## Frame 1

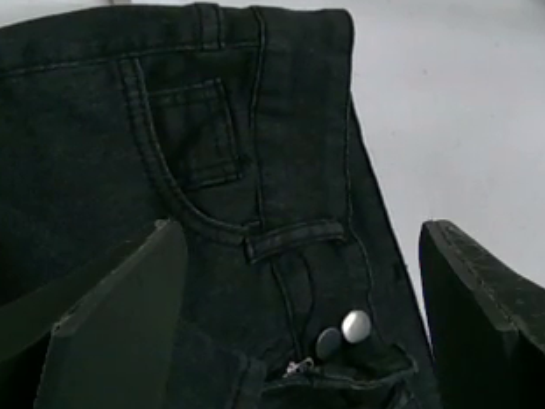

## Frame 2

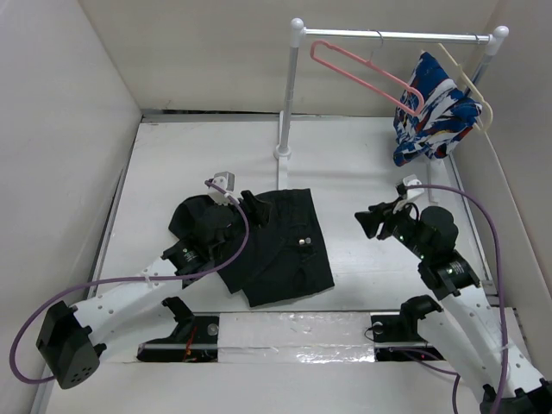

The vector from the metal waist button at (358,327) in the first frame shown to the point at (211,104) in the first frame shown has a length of 13.4 cm.
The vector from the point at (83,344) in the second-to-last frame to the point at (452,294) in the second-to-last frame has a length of 5.7 cm.
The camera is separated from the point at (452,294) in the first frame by 11.2 cm.
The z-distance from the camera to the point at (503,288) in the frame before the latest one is 9.9 cm.
